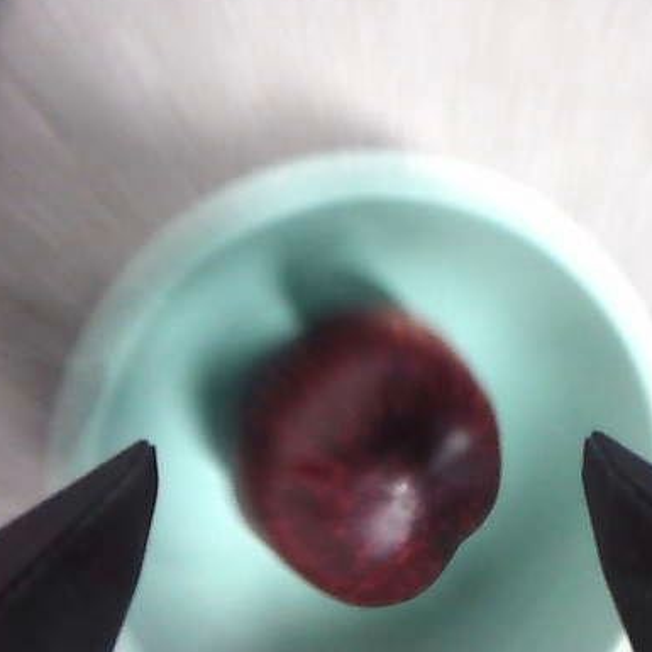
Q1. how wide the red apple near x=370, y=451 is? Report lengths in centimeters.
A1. Something like 5.9 cm.

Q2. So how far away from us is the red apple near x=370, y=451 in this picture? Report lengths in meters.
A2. The depth is 0.141 m.

